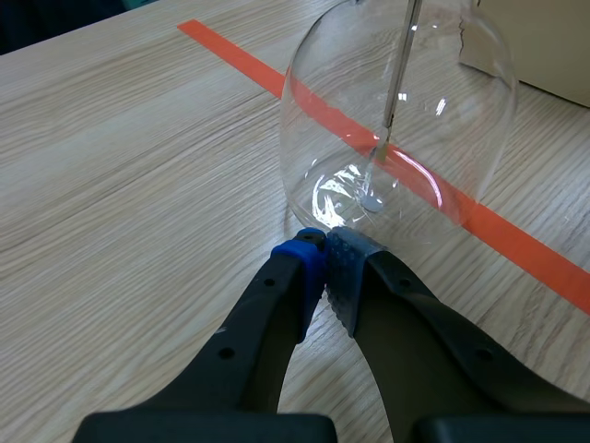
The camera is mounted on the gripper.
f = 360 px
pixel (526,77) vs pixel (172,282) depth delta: 7.4 cm
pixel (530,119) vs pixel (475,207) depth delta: 3.9 cm
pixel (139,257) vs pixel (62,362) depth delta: 2.8 cm
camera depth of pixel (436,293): 16.1 cm
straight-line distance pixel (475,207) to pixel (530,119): 8.8 cm
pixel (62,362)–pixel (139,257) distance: 5.5 cm
